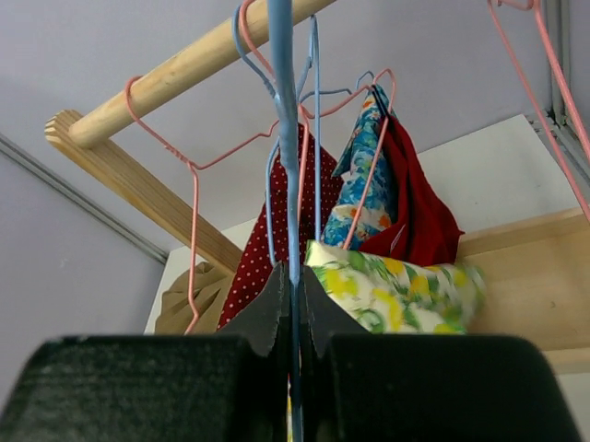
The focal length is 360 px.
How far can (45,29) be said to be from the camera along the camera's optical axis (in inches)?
27.45

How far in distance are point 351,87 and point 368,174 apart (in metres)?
0.42

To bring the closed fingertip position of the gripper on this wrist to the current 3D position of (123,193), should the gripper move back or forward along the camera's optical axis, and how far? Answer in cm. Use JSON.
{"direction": "forward", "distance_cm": 26.4}

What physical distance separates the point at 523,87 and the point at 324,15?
1.475 ft

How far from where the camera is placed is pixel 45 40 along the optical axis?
0.71 metres

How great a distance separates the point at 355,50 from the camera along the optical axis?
71.3 cm

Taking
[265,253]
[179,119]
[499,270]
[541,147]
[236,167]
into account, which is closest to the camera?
[265,253]

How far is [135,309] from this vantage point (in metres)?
1.11

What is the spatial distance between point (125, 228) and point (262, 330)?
1.19 m

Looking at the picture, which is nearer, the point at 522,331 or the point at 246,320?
the point at 246,320

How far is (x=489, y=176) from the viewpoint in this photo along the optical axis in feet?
2.47

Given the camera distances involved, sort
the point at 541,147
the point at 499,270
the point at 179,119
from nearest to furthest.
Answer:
the point at 499,270
the point at 541,147
the point at 179,119

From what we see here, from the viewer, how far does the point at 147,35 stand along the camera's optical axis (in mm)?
702

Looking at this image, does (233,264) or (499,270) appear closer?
(233,264)

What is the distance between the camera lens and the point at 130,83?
33.5cm

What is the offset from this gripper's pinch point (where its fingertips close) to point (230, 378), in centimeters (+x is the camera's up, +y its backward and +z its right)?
(0.5, 11.6, -0.5)

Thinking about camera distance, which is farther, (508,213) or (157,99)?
(508,213)

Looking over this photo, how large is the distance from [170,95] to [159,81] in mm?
14

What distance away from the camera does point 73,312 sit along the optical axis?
3.081 ft

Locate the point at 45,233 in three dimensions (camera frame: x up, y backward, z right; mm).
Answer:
(-22, -940, -666)

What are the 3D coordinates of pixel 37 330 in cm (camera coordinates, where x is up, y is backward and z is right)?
(-25.2, -85.3, -62.5)

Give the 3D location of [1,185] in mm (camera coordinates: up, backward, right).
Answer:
(98, -882, -735)

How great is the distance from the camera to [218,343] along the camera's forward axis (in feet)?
0.11

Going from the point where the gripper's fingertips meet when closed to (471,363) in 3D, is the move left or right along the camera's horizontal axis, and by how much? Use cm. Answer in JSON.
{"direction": "right", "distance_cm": 1.7}

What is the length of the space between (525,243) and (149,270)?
1072mm

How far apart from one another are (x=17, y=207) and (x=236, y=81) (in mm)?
646

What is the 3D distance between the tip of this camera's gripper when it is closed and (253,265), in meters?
0.28
